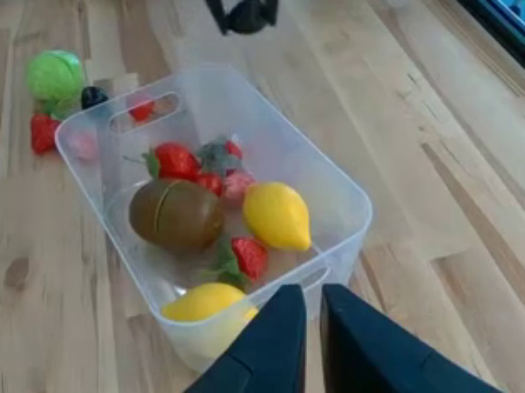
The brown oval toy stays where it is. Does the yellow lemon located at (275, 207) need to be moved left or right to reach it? left
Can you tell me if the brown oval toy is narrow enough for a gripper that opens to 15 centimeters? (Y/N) Y
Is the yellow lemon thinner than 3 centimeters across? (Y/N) N
